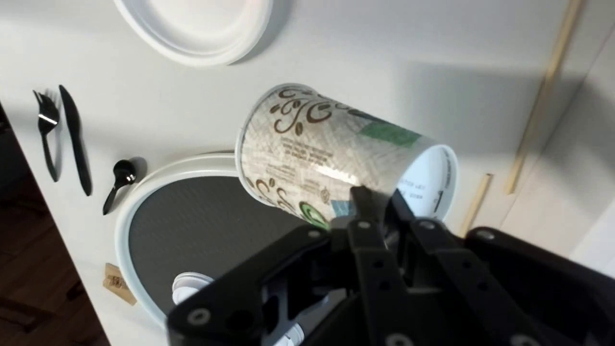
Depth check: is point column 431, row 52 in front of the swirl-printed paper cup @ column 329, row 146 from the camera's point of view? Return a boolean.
False
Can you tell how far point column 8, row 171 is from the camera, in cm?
Roughly 144cm
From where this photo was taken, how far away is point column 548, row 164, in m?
Roughly 0.30m
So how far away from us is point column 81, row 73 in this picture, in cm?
Roughly 38cm
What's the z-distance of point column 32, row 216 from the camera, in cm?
Roughly 152cm
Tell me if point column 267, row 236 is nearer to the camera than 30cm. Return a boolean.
False
